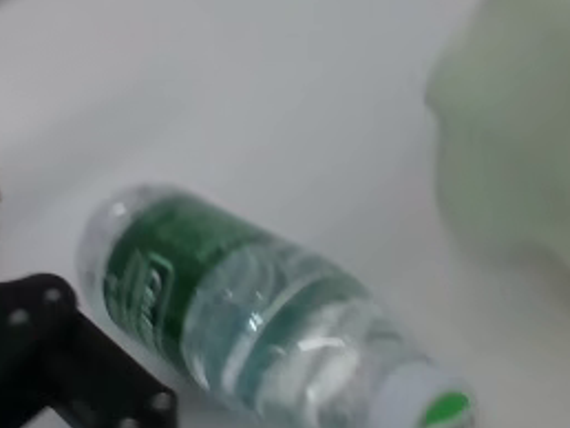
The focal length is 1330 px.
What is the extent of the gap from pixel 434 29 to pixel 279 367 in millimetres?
250

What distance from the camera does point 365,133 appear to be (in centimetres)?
57.9

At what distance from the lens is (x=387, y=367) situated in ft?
1.321

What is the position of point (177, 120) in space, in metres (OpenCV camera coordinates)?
(-0.052, -0.045, 0.650)

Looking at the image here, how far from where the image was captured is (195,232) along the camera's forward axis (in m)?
0.468

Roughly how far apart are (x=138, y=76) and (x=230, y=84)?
0.067 meters

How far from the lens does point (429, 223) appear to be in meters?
0.517

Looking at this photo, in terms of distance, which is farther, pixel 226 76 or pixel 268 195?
pixel 226 76

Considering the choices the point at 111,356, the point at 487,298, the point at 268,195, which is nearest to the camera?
the point at 111,356

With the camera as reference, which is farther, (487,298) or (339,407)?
(487,298)

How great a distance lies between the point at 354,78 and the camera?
615 mm

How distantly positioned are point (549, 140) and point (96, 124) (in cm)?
26.7

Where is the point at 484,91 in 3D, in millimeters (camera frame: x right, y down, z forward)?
(73, -45, 488)

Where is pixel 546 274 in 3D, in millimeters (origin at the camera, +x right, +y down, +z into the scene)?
(93, 21, 471)

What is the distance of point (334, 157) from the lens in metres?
0.575

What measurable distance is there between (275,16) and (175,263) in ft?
0.846

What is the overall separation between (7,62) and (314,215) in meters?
0.291

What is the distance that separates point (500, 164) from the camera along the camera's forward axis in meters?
0.467

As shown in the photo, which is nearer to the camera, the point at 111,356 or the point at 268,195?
the point at 111,356

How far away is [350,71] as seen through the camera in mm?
622

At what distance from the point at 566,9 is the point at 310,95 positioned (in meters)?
0.146

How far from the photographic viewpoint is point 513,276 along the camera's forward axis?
1.564 ft

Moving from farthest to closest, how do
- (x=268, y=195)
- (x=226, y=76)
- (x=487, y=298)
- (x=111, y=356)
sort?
(x=226, y=76) → (x=268, y=195) → (x=487, y=298) → (x=111, y=356)
